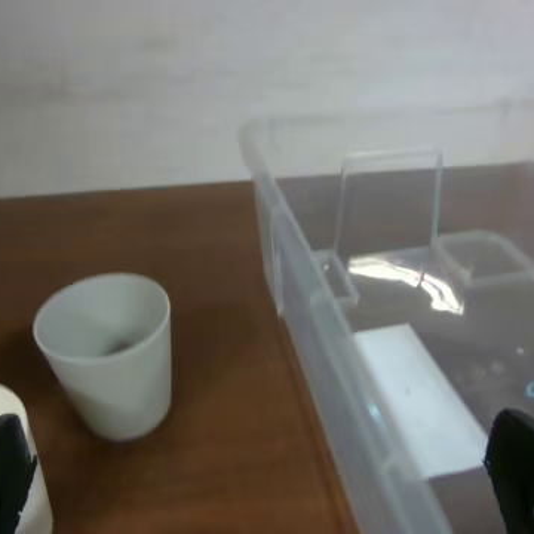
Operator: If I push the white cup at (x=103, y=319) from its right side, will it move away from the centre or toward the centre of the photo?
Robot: away from the centre
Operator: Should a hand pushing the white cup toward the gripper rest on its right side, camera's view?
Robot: no
